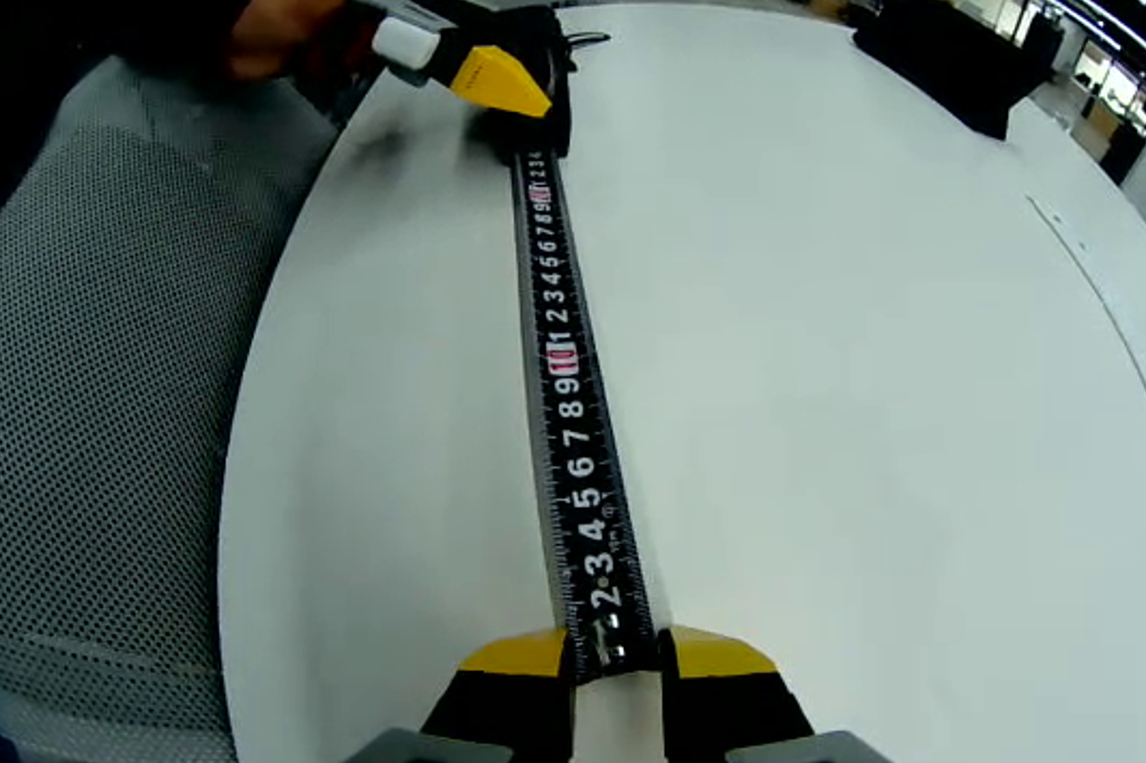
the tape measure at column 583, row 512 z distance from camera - 0.129m
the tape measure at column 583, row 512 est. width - 0.024m
